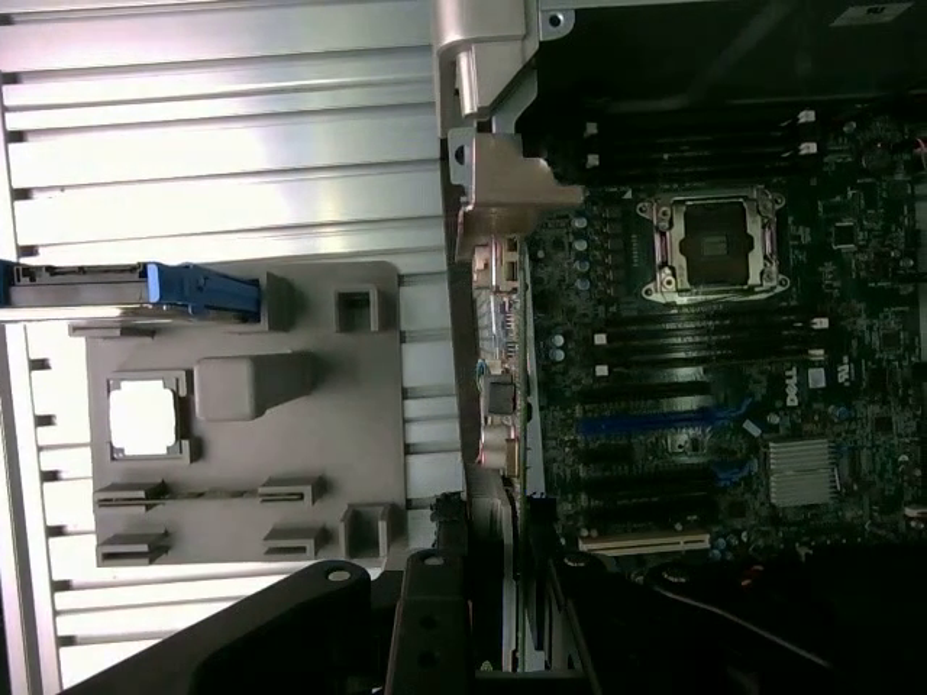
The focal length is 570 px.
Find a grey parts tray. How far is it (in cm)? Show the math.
Location: (249, 440)
Endpoints: (91, 419), (400, 408)
Size in pixels = √((400 − 91)² + (419 − 408)²) = 309 px
Physical size ≈ 21.6 cm
Depth = focal length × physical size ÷ size in pixels = 570 × 21.6 ÷ 309 = 39.8 cm
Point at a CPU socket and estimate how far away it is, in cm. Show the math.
Location: (713, 235)
Endpoints: (655, 249), (775, 242)
Size in pixels = √((775 − 655)² + (249 − 242)²) = 120 px
Physical size ≈ 8.2 cm
Depth = focal length × physical size ÷ size in pixels = 570 × 8.2 ÷ 120 = 39.0 cm
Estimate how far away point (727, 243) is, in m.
0.38
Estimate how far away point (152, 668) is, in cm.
7.3
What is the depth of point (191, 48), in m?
0.39
